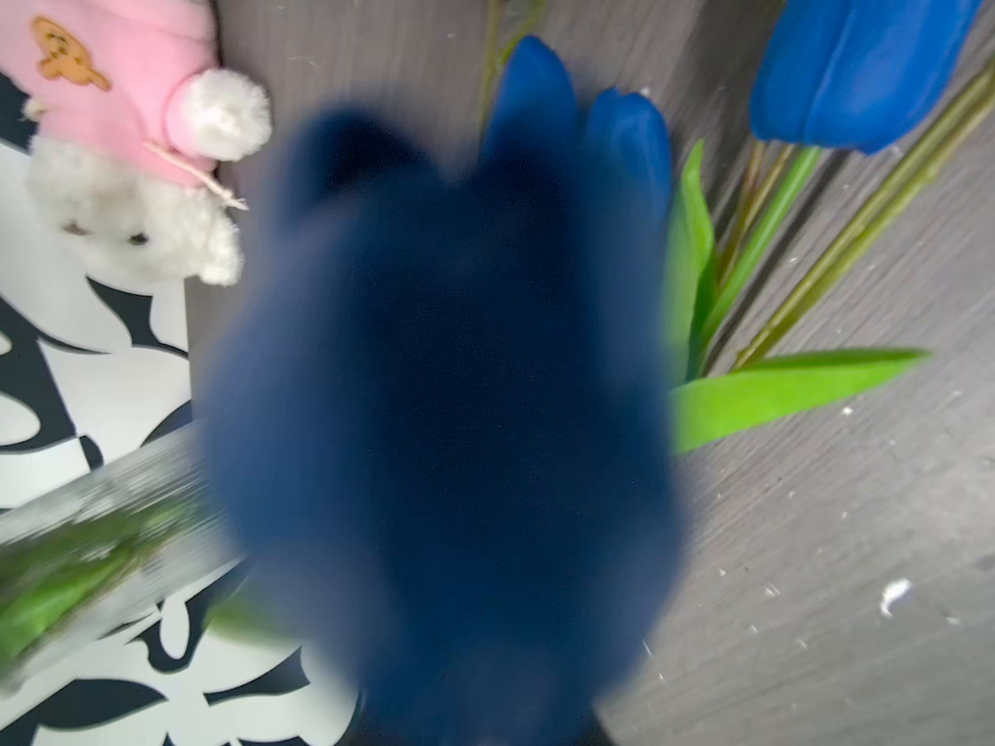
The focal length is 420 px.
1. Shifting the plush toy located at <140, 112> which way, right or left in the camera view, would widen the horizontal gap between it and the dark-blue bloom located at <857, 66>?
Left.
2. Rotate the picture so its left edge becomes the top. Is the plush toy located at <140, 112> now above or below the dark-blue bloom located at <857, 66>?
Above.
